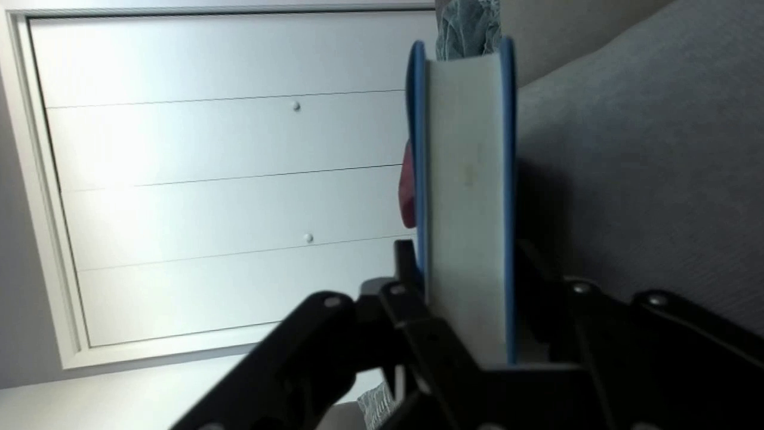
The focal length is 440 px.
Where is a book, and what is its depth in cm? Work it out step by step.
Position in the image: (460, 90)
Endpoints: (414, 205), (514, 201)
Size in the image = sqrt((514 - 414)^2 + (205 - 201)^2) = 100 px
Actual size ≈ 3.2 cm
Depth = focal length * actual size / size in the image = 440 * 3.2 / 100 = 14.1 cm
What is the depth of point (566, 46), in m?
0.37
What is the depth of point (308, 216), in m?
2.27
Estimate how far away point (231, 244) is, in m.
2.20
